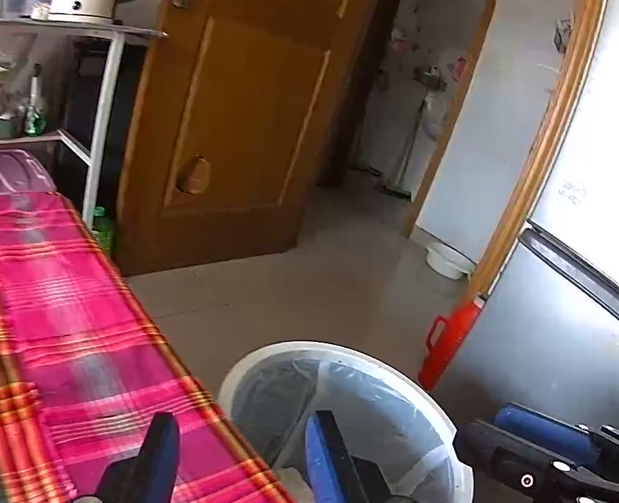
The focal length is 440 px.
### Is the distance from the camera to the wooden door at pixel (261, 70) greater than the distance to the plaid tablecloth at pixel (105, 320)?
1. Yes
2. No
1.

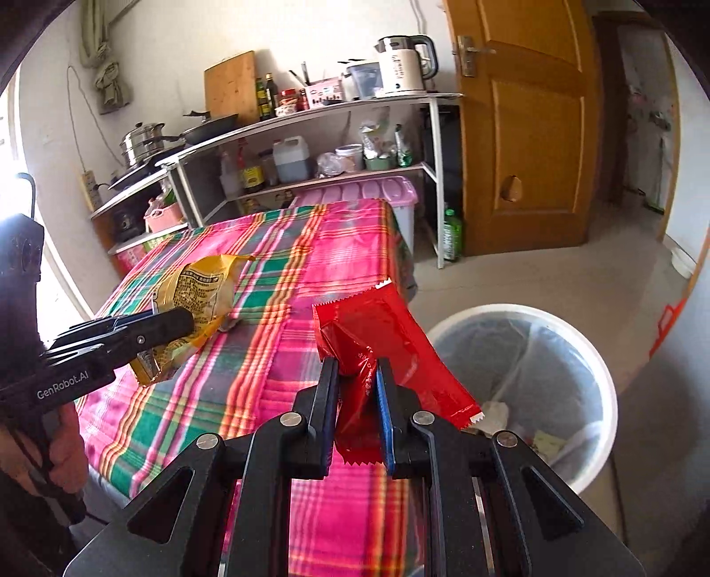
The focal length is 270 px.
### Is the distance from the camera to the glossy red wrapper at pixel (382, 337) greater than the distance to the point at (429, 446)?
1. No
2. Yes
2.

